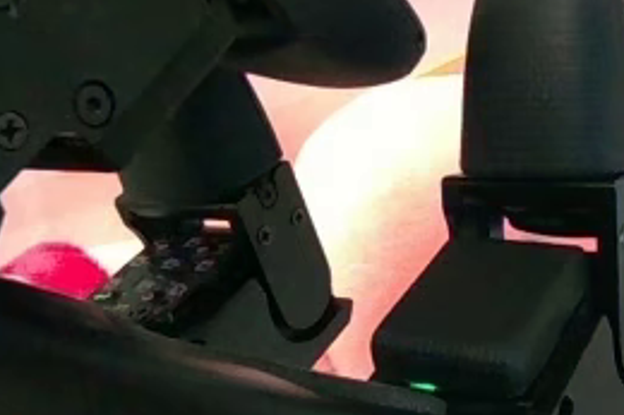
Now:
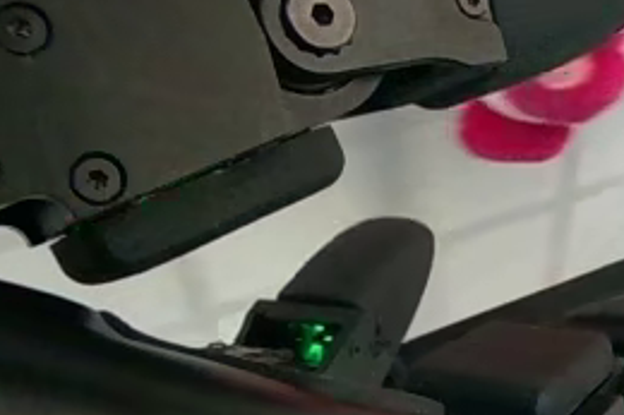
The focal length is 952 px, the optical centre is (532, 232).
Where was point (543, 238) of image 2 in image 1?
out of view
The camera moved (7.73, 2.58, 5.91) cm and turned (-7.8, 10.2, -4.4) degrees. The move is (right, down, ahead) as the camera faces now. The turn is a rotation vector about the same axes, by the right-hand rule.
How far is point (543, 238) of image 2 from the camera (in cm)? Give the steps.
Match in image 1: out of view, so can't triangulate
Estimated depth ≈ 48.9 cm
